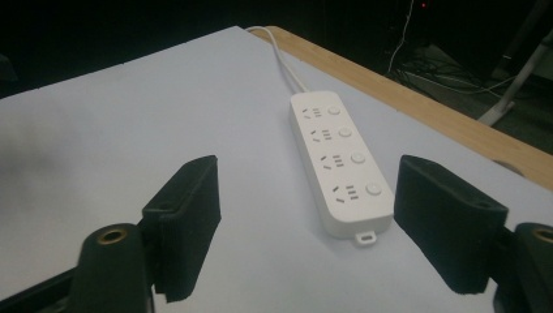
the surface at (222, 194) depth beyond the surface at (341, 284): 2.5 inches
